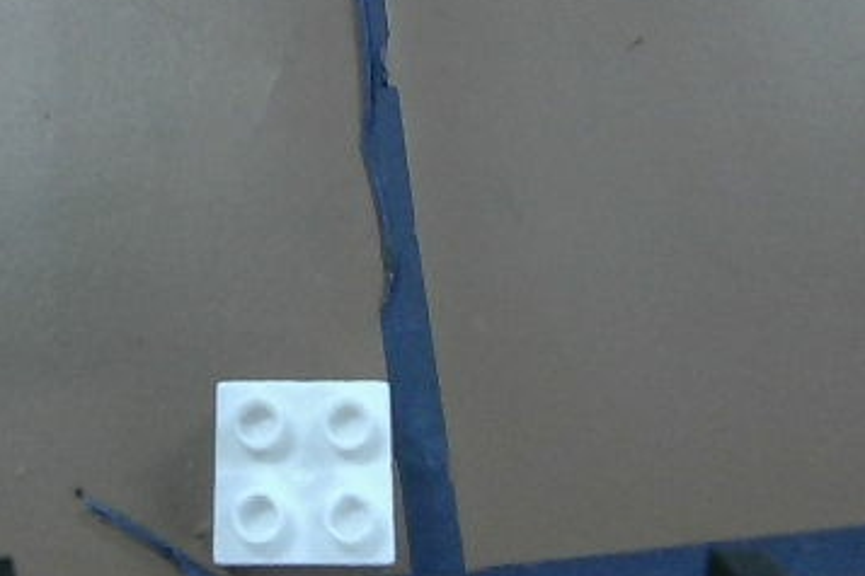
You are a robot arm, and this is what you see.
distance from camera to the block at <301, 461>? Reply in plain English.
About 20.0 cm.
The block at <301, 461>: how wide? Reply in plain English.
Something like 3.1 cm.
